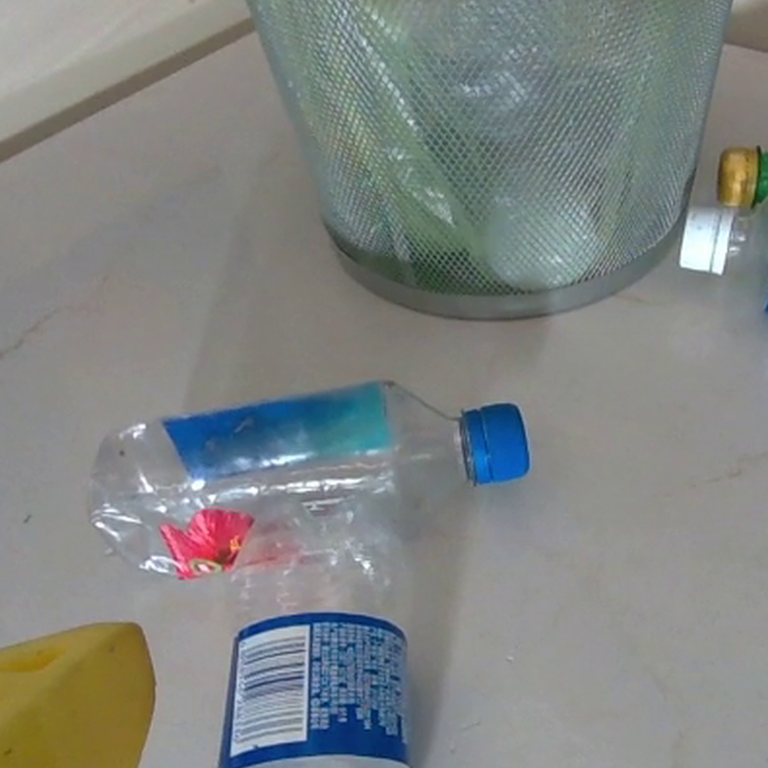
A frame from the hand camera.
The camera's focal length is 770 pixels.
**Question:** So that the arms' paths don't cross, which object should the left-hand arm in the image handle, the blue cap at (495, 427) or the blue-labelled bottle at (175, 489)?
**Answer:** The blue-labelled bottle

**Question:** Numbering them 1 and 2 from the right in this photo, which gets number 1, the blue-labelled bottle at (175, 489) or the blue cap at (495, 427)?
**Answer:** The blue cap

